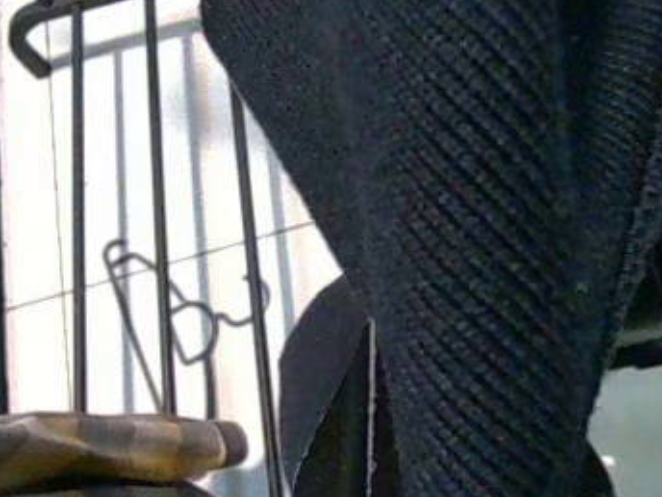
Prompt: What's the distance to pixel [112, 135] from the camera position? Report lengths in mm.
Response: The depth is 1101 millimeters.

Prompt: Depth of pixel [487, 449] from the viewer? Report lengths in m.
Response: Estimated at 0.060 meters.

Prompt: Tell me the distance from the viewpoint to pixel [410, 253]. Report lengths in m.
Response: Somewhere near 0.061 meters.

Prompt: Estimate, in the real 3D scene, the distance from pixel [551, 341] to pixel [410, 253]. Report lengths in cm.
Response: They're about 1.3 centimeters apart.

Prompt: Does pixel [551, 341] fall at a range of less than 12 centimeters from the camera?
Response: yes

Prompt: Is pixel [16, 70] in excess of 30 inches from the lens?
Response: yes

